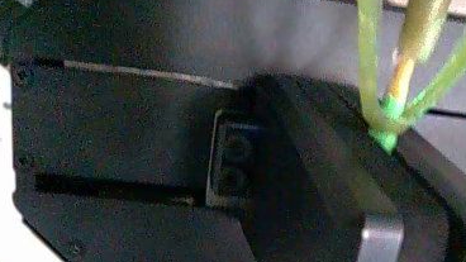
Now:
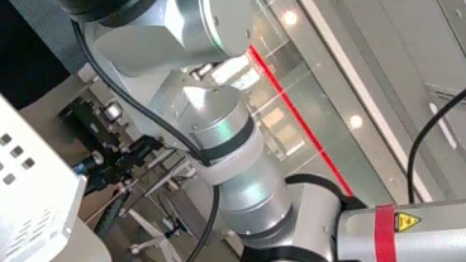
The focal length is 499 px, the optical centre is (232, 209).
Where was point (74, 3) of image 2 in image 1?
moved
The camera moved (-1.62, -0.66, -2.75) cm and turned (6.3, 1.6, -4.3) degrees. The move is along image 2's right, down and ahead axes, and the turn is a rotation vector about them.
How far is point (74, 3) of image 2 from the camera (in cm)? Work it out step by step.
Same point in image 1: it moved, so can't triangulate
Estimated depth ≈ 30.9 cm
